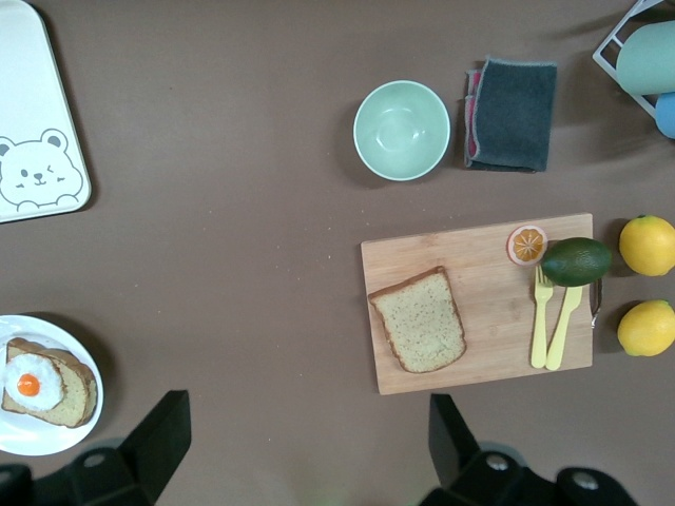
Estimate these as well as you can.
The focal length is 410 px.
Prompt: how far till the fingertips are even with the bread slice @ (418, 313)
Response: Around 16.2 in to go.

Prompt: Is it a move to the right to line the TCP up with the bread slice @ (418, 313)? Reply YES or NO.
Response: YES

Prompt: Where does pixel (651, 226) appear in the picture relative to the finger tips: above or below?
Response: Pixel (651, 226) appears above the finger tips in the picture.

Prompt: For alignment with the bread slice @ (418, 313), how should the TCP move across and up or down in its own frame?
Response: It's 5.0 in right and 2.8 in down in the gripper's frame.

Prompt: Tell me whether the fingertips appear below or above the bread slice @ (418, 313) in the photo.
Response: The fingertips appear below the bread slice @ (418, 313) in the photo.

